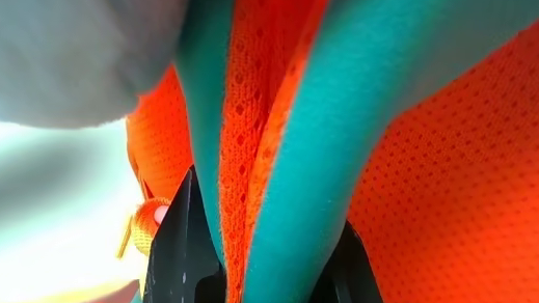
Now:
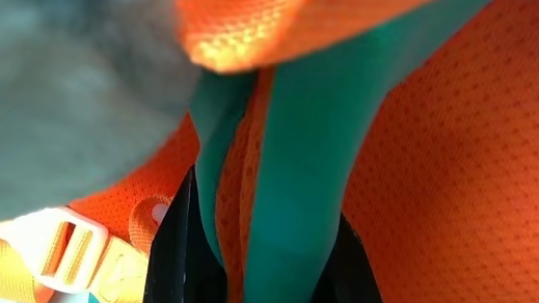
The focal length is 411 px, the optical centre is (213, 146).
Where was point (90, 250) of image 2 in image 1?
out of view
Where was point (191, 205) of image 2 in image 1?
on the gripper
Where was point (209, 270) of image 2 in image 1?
on the gripper
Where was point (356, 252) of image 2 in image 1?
on the gripper
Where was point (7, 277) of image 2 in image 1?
out of view
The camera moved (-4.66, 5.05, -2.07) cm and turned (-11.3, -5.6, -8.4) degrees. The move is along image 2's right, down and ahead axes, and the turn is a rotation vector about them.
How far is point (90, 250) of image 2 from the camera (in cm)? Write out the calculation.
In image 1: out of view, so can't triangulate
Estimated depth ≈ 15.8 cm
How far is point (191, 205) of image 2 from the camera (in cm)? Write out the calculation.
In image 1: it moves with the camera, so can't triangulate
Estimated depth ≈ 9.1 cm
